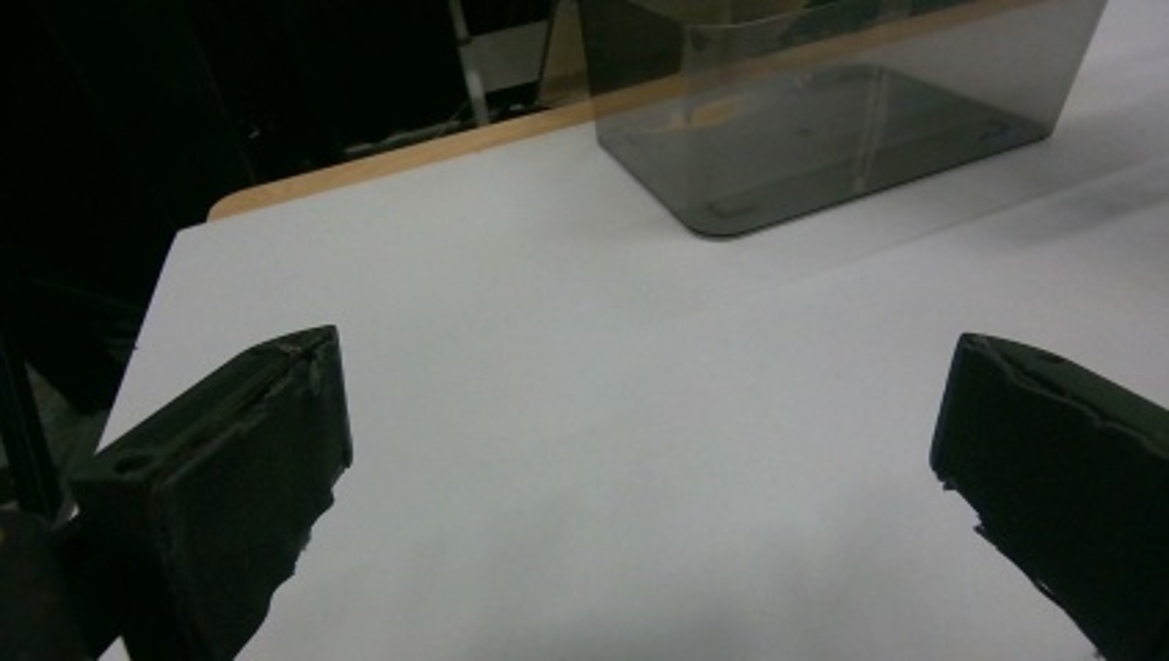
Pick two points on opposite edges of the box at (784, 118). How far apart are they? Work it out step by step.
True span ≈ 25.3 cm
Opposite edges: (596, 118), (1057, 118)
Apparent span = 1057 - 596 = 461 px
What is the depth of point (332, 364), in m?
0.079
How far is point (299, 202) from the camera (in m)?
0.392
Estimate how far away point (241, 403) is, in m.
0.066
